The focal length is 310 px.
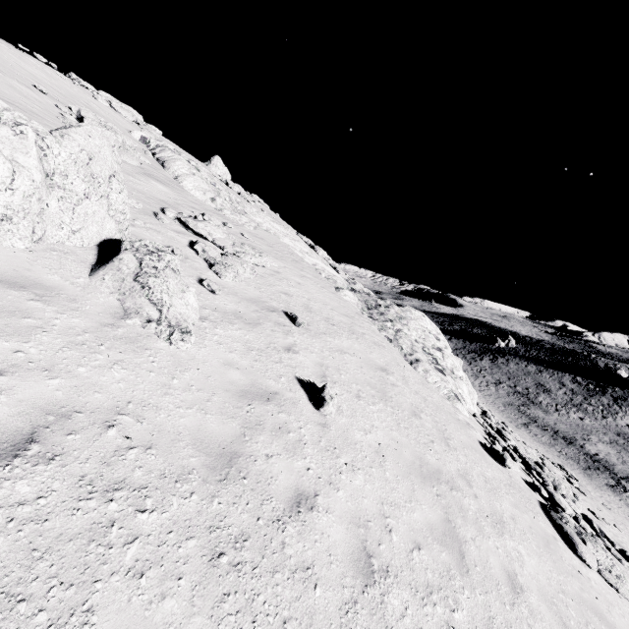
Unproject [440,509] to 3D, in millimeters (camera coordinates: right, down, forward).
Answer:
(2420, 3739, 6027)

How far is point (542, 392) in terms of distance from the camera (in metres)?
55.0

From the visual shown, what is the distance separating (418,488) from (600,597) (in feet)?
17.9

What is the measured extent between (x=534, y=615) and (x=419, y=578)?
242cm

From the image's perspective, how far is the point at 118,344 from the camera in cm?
498

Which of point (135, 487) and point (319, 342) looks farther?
point (319, 342)

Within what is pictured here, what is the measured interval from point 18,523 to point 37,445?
78 centimetres

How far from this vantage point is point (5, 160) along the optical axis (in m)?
5.01

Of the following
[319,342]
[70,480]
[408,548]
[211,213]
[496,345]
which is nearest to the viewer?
[70,480]

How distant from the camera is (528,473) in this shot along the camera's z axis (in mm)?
13180

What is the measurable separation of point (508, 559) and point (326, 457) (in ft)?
13.4

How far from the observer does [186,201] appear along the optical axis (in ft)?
48.4

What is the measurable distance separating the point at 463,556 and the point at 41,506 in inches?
235

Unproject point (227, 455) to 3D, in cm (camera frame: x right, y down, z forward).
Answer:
(-120, 195, 434)

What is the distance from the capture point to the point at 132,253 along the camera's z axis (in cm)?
647

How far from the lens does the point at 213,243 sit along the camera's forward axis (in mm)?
11914

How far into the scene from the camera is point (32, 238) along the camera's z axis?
5727 millimetres

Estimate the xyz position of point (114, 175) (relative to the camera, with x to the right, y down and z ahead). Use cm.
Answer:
(-473, -329, 743)

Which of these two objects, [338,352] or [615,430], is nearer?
[338,352]

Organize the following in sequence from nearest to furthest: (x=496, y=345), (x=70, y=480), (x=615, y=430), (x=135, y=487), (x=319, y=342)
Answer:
(x=70, y=480) < (x=135, y=487) < (x=319, y=342) < (x=615, y=430) < (x=496, y=345)

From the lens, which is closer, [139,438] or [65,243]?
[139,438]

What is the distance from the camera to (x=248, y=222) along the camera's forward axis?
1861 cm

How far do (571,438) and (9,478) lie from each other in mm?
53649
